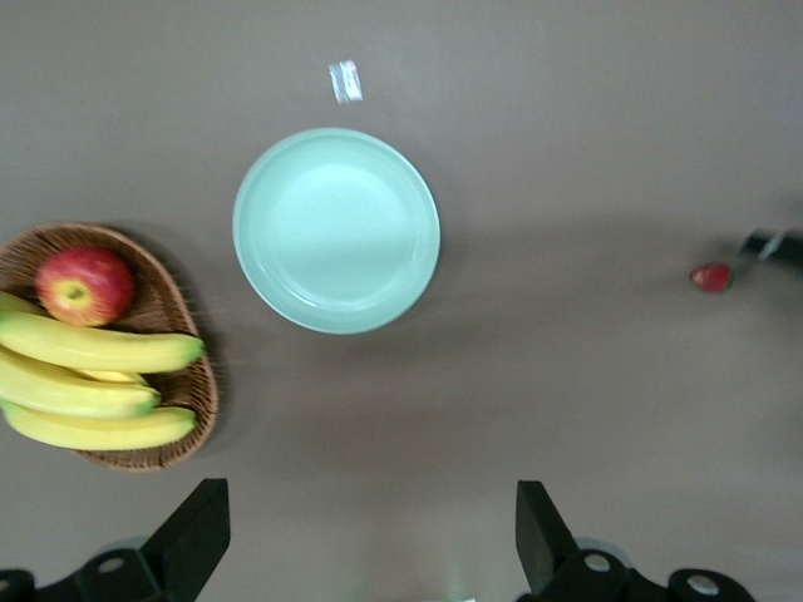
Please check if the plate at (339,228)'s width goes beyond 10 centimetres. Reply YES or NO.
Answer:
YES.
In the actual world, the small pale scrap at (344,74) is how far from the red-yellow apple at (84,282)? A rough figure will do.
Answer:
Approximately 31 centimetres.
Measure the plate at (339,228) to the brown wicker basket at (159,310), straight line. A rough figure will do.
Answer:
roughly 21 centimetres
Need depth of the plate at (339,228) from the camera. A rough figure will do.
Answer:
About 49 centimetres from the camera.
